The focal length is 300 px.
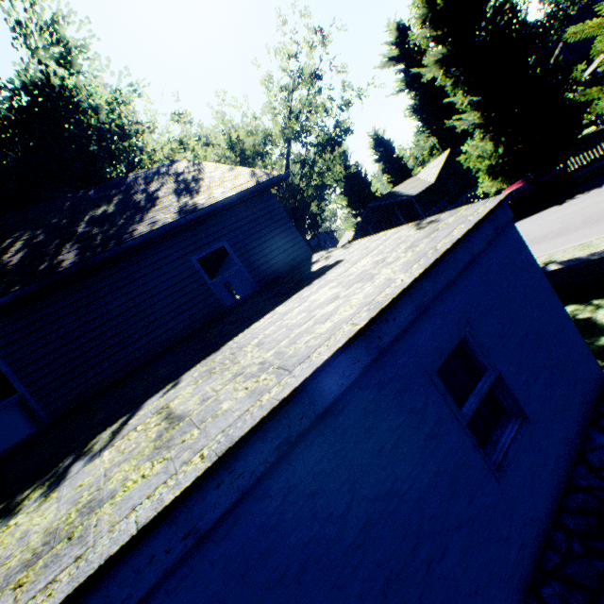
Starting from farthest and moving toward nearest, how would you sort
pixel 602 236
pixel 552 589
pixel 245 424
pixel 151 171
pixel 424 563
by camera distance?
pixel 151 171 > pixel 602 236 > pixel 552 589 > pixel 424 563 > pixel 245 424

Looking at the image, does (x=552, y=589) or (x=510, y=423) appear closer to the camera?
(x=552, y=589)

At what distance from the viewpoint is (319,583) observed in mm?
2371

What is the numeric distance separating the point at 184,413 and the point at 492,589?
3.60 metres

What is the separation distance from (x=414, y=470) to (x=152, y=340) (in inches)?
230

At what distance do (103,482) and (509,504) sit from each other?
13.8ft

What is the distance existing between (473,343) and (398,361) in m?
1.37

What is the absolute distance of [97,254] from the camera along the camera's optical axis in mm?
6375

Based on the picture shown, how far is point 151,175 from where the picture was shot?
38.2 feet

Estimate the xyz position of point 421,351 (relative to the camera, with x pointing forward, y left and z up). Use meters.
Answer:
(3.34, -1.32, -0.55)

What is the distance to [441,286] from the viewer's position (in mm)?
3623

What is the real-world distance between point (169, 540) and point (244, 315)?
4194mm

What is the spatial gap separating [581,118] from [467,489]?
2280cm

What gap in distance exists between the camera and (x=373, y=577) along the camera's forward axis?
2568 mm

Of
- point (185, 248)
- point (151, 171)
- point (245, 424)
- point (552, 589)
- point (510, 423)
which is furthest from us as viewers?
point (151, 171)

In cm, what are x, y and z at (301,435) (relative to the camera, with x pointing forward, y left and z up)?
(256, 0, -113)

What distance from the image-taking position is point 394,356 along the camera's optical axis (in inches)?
125

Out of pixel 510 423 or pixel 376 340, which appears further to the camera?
pixel 510 423

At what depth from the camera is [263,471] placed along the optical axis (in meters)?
2.31

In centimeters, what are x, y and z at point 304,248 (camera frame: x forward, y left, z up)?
(894, -7, 158)

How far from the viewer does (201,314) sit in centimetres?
727

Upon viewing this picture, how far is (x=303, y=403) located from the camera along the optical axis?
8.42 ft

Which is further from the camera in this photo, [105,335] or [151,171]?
[151,171]
